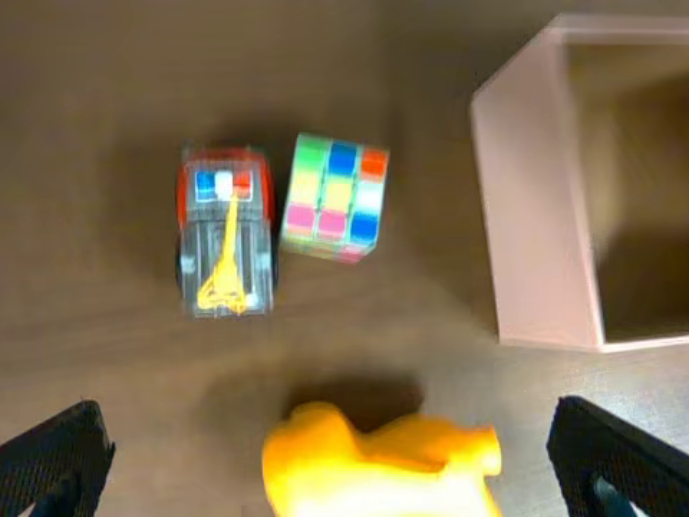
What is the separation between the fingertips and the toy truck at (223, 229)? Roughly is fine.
16 cm
